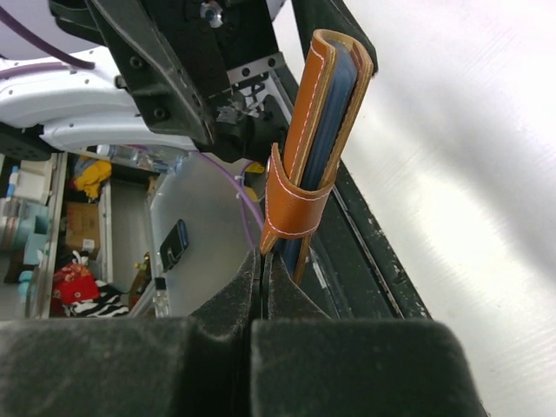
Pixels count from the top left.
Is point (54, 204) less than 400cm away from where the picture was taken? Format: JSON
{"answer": true}
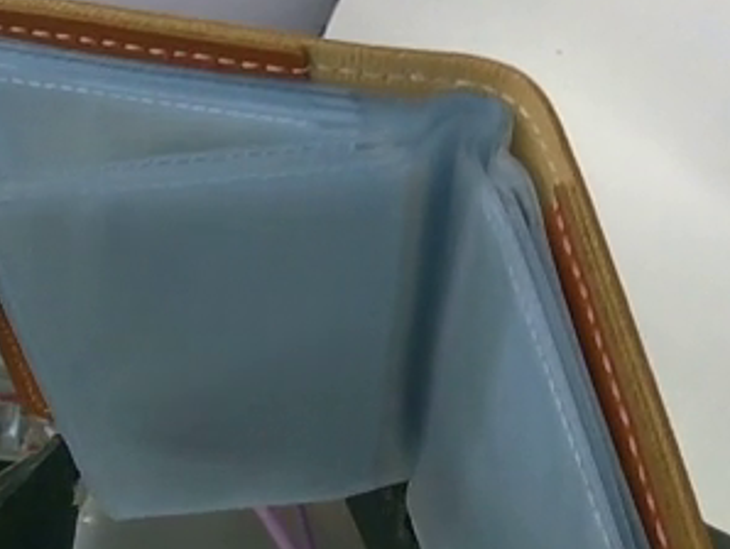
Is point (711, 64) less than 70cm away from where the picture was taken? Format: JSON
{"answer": true}
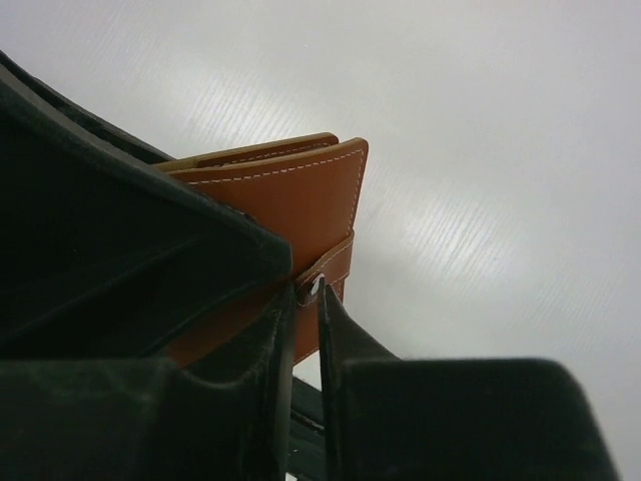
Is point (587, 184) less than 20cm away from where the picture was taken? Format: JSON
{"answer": false}
